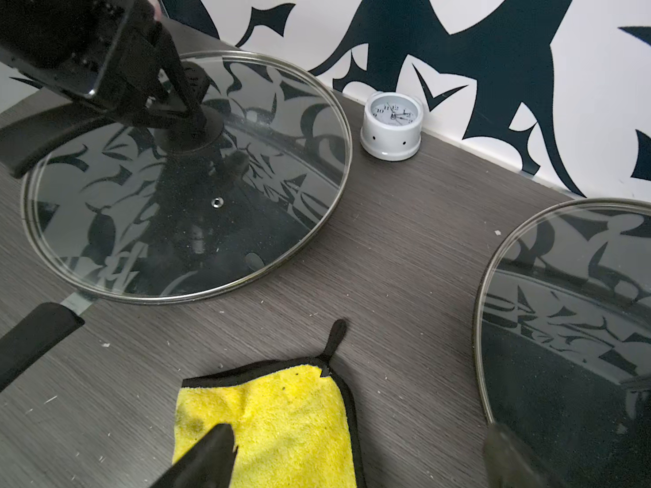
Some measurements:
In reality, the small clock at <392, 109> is 3.0 inches wide.
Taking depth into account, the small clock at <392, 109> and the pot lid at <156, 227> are 12.5 inches apart.
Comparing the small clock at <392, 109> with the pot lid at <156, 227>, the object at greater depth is the small clock.
